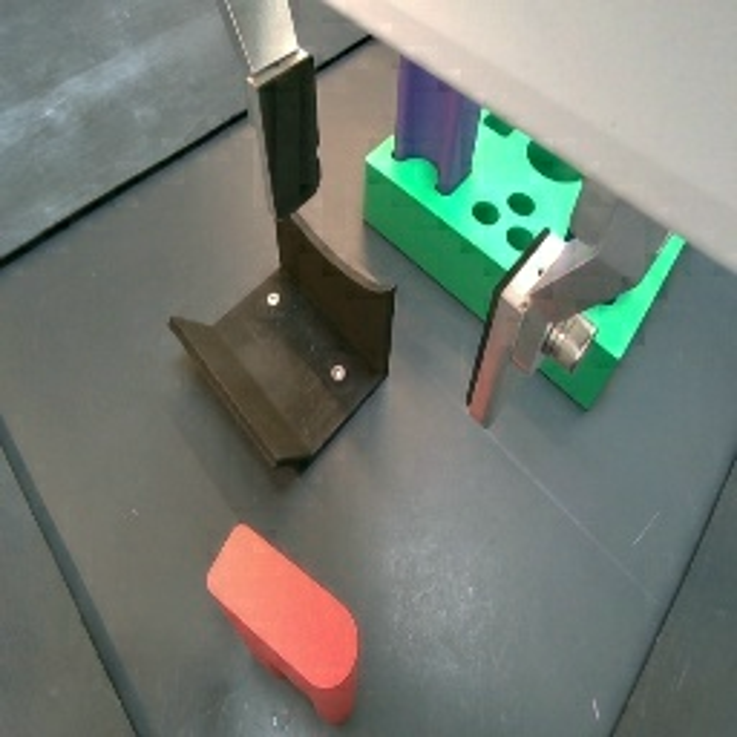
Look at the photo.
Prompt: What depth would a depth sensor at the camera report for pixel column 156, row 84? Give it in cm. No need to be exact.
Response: 44

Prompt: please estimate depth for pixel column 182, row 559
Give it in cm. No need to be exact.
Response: 28

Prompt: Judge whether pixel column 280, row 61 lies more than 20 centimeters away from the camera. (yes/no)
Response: No

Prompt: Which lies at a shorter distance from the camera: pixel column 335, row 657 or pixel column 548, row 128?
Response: pixel column 548, row 128

